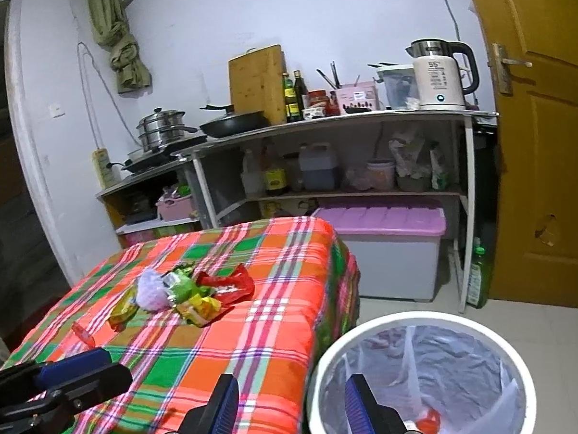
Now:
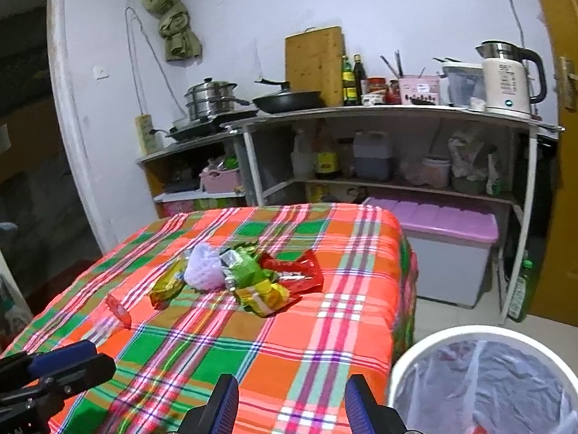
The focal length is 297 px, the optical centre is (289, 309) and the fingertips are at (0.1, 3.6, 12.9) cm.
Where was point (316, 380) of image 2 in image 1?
[241, 373]
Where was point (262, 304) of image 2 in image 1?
[198, 316]
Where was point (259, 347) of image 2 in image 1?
[197, 352]
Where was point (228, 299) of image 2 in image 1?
[173, 316]
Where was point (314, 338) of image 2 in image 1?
[241, 339]
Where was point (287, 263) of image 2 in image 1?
[222, 279]
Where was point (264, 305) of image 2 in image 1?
[199, 316]
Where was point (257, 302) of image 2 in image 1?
[194, 315]
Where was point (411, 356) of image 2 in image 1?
[337, 347]
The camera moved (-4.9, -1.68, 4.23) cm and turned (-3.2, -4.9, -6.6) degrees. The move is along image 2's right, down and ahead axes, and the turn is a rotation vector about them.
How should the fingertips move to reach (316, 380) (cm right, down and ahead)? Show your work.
Same point in image 1: (241, 373)
Lens distortion: small
Without the rotation = (241, 373) rotated by (3.2, 4.9, 6.6) degrees = (261, 351)
Parallax in x = 261 - 316 = -55 px
Pixels from centre = 261 - 289 = -28 px
Depth = (focal length * move right - pixels from centre * move ahead) / parallax = (297 * (-4.9) - (-28) * 4.23) / (-55) = (-1455.3 - (-118.44)) / (-55) = -1336.86 / (-55) = 24.3 cm
Right of the camera: about 2.3 cm
Down from the camera: about 6.0 cm
Offset = (right, down, depth) - fingertips = (2.3, 6.0, 24.3) - (0.1, 3.6, 12.9) = (2.2, 2.4, 11.4) cm
Is that point where the fingertips would close? no
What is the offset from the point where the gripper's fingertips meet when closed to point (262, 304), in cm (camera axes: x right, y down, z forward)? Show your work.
Same point in image 1: (198, 316)
Lens distortion: too large to triangulate
Depth: about 29.6 cm
Right of the camera = (x - centre x) * depth / focal length = (262 - 289) * 29.6 / 297 = -2.7 cm
Down from the camera = (y - centre y) * depth / focal length = (304 - 309) * 29.6 / 297 = -0.5 cm
Offset = (right, down, depth) - fingertips = (-2.7, -0.5, 29.6) - (0.1, 3.6, 12.9) = (-2.8, -4.1, 16.7) cm
Is that point where the fingertips would close? no
